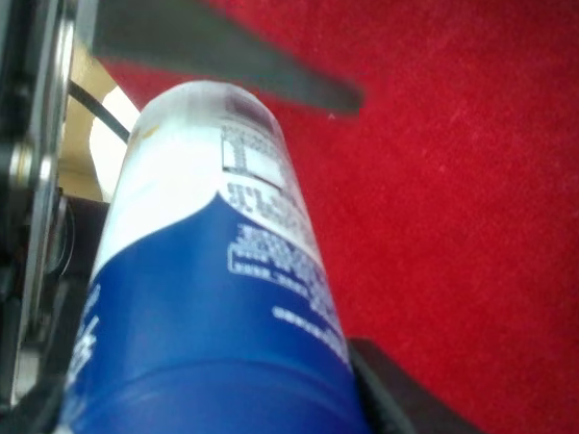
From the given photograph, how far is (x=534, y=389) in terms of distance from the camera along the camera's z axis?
1.272 ft

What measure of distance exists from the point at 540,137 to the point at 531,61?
0.050 metres

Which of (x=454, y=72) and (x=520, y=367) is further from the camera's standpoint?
(x=454, y=72)

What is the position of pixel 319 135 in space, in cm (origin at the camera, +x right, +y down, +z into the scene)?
(2.4, -6.5, 51.2)

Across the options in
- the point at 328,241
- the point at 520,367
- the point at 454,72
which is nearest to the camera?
the point at 520,367

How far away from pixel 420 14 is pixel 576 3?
10.8 cm

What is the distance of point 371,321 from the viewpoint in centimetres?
46.5

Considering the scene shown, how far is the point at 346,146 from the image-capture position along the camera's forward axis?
0.495 m

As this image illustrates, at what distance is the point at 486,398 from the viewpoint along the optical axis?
0.406 m

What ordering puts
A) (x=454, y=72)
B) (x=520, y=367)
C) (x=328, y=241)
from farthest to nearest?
1. (x=328, y=241)
2. (x=454, y=72)
3. (x=520, y=367)

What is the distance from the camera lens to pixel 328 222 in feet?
1.634

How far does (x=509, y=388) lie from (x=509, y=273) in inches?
2.85

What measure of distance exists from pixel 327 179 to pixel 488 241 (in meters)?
0.140

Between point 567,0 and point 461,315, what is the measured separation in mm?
209

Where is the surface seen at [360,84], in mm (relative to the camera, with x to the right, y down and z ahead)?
(55, -101, 493)

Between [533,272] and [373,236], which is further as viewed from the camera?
[373,236]

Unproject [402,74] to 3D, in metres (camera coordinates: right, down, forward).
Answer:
(0.083, -0.104, 0.471)

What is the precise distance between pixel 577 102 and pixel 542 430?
0.200 meters

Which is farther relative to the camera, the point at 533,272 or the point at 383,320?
the point at 383,320

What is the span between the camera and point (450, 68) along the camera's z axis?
0.448 m

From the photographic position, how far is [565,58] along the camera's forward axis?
39.9cm

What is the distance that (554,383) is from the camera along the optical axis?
1.250 feet

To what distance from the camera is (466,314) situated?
421 mm
